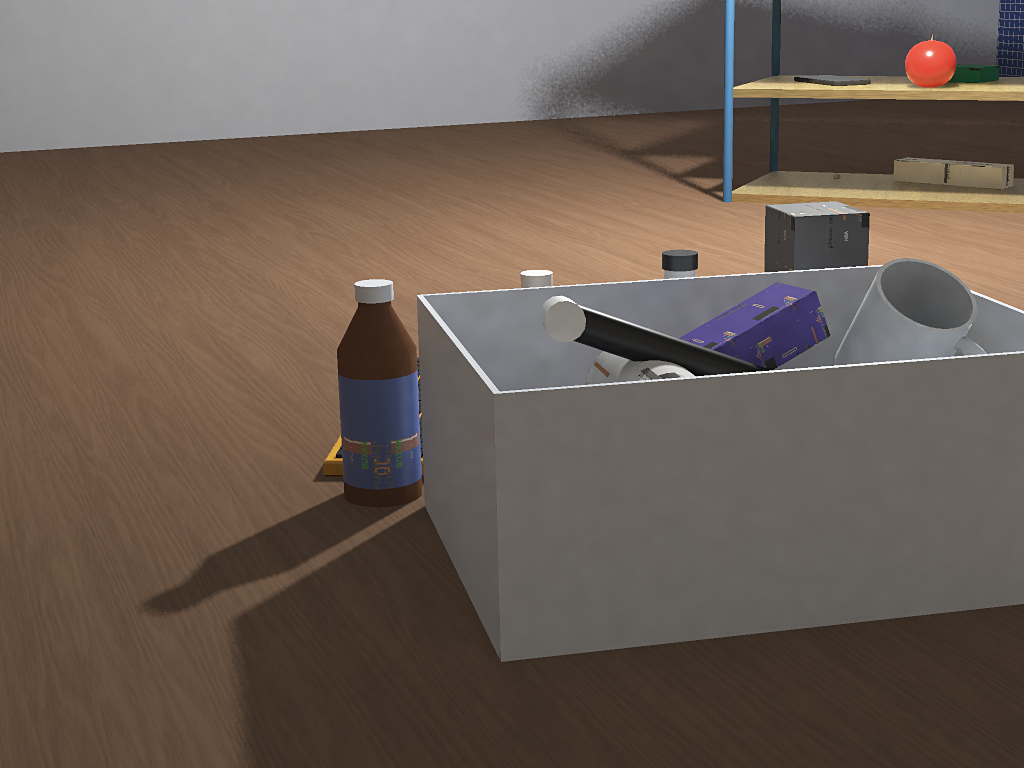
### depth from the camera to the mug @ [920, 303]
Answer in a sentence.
I'd estimate 1.1 m.

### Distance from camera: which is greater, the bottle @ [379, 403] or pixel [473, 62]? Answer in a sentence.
Pixel [473, 62] is further.

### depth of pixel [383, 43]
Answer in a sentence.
That's 4.1 m.

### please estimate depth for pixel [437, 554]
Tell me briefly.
About 1.2 m.

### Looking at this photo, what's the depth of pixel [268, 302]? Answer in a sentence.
The camera is 2.0 m from pixel [268, 302].

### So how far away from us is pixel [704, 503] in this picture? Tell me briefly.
About 1.0 m.

